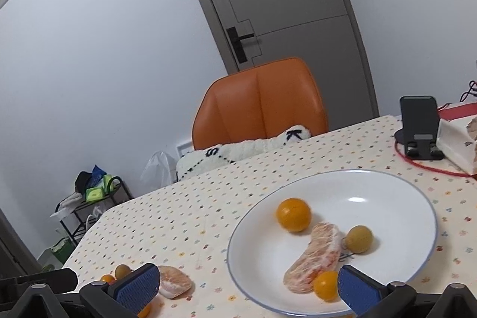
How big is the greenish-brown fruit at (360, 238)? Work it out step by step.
Actual size ≈ 2.8 cm
Edge pixels: (350, 252), (368, 228)
Size in pixels = √((368 − 350)² + (252 − 228)²) = 30 px
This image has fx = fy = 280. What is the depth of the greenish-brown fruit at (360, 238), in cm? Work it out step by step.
Distance = focal length × actual size / size in pixels = 280 × 2.8 / 30 = 26.1 cm
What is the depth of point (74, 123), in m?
1.700
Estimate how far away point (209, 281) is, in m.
0.304
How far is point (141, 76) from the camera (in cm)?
157.6
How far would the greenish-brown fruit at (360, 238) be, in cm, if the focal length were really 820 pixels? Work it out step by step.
Distance = focal length × actual size / size in pixels = 820 × 2.8 / 30 = 76.5 cm
